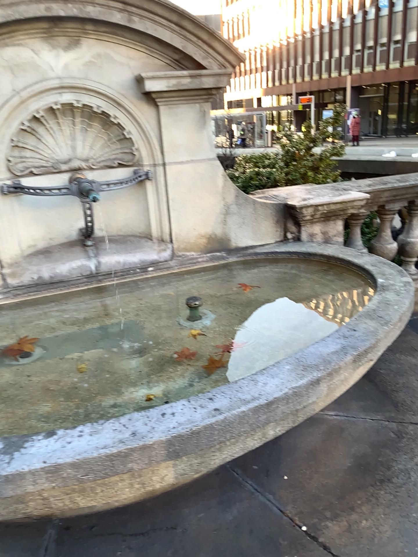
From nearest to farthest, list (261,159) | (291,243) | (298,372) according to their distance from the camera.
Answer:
1. (298,372)
2. (291,243)
3. (261,159)

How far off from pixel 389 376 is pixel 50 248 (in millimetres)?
2129

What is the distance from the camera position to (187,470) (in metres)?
1.43

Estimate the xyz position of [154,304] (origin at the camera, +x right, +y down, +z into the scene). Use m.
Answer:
(-0.31, 0.18, 2.64)

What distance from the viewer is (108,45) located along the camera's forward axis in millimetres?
2277

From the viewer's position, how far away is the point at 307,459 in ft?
7.21

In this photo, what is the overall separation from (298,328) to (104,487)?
0.92 metres

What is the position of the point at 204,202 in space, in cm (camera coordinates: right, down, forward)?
(-2, -41, 269)

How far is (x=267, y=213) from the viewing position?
2846 mm

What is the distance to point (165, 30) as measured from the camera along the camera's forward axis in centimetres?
217

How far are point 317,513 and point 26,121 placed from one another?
2.23 m

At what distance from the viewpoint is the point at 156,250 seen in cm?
269

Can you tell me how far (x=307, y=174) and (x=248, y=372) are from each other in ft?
9.06

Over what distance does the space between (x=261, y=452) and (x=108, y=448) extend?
1.19m

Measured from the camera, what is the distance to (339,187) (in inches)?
126

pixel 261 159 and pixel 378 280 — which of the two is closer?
pixel 378 280

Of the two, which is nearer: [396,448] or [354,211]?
[396,448]

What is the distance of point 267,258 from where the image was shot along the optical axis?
113 inches

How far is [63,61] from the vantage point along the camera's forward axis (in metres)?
2.23

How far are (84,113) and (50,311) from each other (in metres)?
1.07

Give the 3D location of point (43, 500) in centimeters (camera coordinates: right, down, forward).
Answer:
(-47, 65, 131)

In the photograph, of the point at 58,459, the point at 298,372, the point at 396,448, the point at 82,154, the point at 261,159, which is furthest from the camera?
the point at 261,159

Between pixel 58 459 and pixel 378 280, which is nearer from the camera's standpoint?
pixel 58 459
